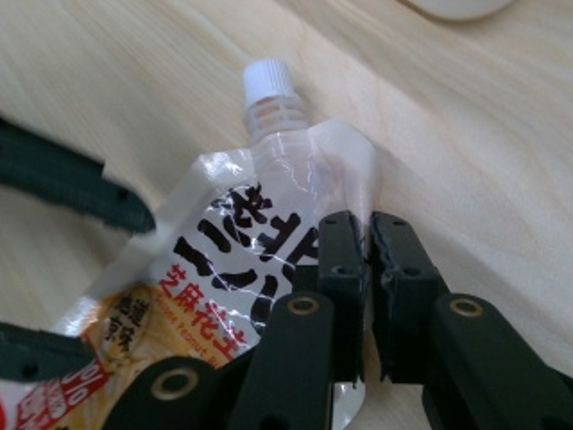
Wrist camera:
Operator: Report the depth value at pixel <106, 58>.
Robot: 0.186 m
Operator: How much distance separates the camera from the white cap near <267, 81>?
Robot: 0.128 m
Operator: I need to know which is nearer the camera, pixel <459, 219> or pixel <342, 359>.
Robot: pixel <342, 359>
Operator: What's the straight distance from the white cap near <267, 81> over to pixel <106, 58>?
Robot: 0.100 m
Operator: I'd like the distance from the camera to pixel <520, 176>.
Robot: 0.116 m
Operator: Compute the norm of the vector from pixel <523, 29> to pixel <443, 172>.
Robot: 0.062 m
